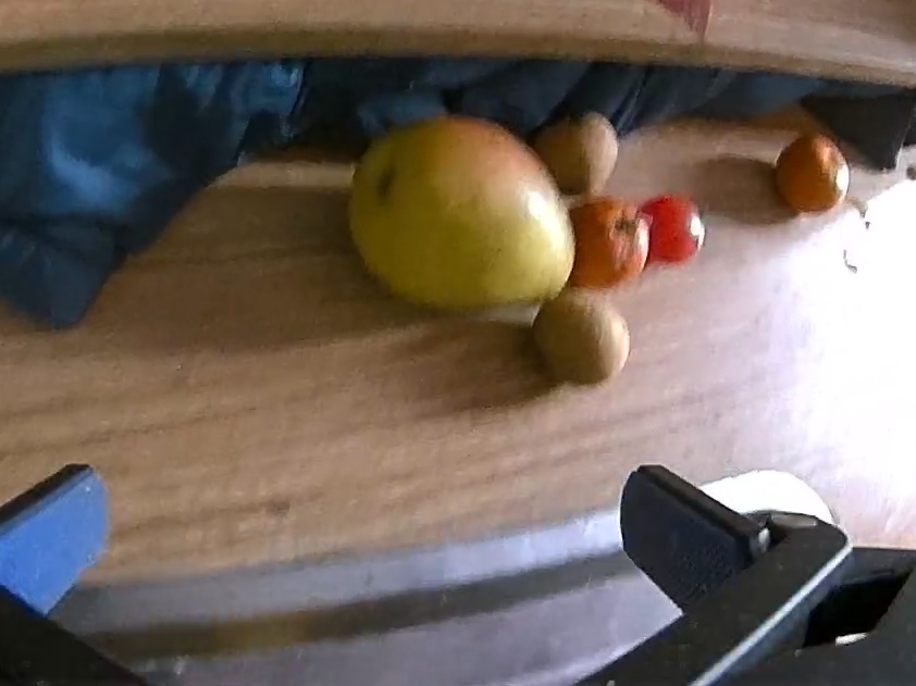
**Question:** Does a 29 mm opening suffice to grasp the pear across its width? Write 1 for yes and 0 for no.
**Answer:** 0

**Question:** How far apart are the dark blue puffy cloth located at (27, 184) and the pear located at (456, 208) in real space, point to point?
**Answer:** around 107 mm

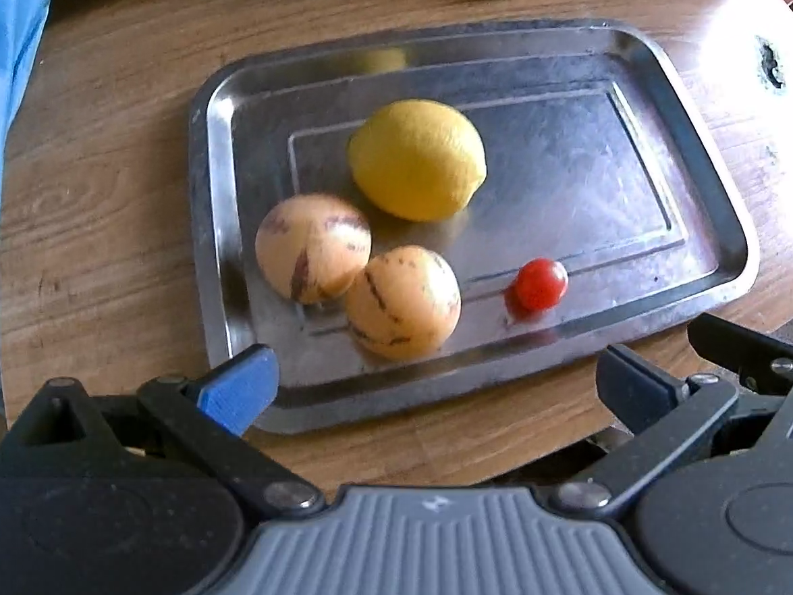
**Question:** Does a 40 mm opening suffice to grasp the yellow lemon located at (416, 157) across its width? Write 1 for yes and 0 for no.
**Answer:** 0

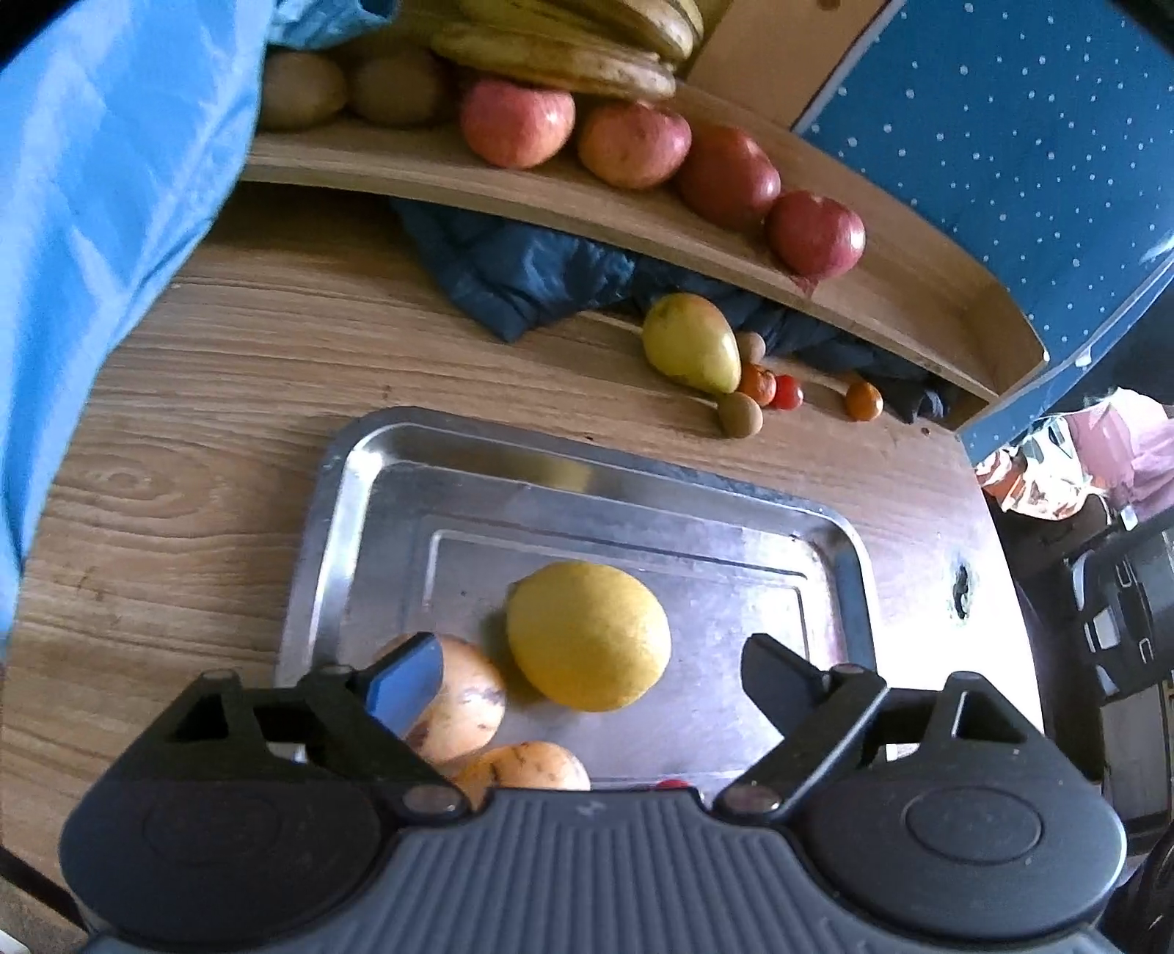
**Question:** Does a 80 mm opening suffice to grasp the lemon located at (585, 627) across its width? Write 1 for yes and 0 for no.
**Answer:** 1

